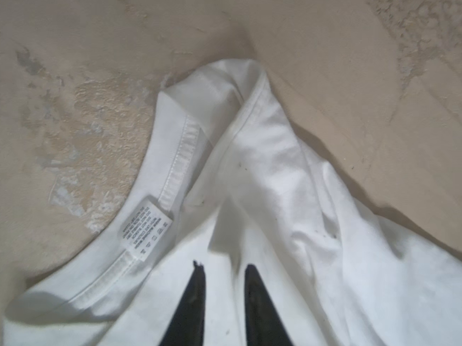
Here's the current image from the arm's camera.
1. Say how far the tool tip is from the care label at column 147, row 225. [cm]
8.1 cm.
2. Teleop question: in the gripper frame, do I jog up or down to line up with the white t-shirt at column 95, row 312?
Down.
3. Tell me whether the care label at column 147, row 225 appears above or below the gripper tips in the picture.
Above.
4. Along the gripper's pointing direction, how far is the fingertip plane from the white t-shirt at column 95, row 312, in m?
0.032 m.
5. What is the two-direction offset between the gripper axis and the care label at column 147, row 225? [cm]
Left: 5.0 cm and down: 3.0 cm.
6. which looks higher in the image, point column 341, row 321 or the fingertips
The fingertips.
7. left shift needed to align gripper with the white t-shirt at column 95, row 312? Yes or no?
Yes.
